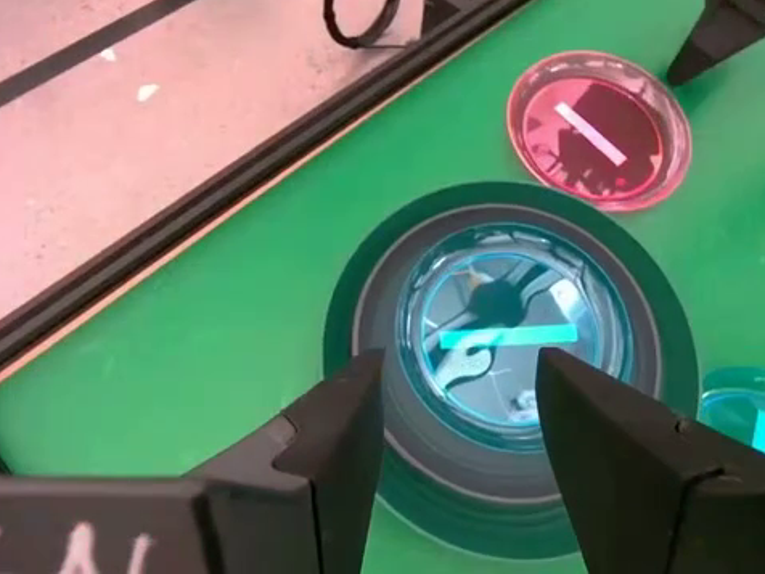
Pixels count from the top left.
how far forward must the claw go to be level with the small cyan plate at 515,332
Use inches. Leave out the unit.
8.6
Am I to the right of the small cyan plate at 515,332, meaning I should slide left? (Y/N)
N
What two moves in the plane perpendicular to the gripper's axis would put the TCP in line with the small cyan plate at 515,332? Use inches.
right 2.2, down 3.5
